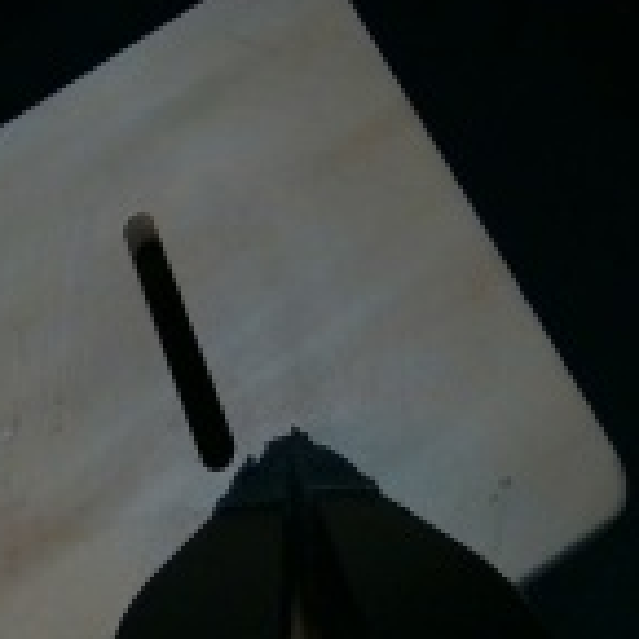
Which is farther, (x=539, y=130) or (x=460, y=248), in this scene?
(x=539, y=130)

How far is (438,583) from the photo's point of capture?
0.088 meters

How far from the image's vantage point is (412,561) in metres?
0.093

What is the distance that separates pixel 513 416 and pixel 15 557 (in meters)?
0.096

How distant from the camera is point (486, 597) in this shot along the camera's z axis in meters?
0.085

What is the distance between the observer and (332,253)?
146 mm

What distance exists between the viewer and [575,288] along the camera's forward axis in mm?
251

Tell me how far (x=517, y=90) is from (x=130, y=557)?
0.223m

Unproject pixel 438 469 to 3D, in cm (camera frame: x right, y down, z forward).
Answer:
(2.1, 2.0, 12.6)

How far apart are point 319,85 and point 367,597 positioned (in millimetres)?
101

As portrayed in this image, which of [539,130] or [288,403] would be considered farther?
[539,130]

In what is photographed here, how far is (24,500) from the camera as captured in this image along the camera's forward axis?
0.129 m

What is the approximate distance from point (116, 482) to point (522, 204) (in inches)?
7.27

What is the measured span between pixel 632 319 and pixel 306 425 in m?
0.158

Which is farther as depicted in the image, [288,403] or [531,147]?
[531,147]

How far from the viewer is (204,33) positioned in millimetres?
172

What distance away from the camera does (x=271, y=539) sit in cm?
10.1

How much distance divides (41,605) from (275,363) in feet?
0.184

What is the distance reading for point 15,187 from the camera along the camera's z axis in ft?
0.519

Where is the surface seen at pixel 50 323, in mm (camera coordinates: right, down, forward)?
(-57, 1, 144)

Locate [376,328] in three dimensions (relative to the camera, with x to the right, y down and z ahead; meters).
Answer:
(0.011, 0.001, 0.138)
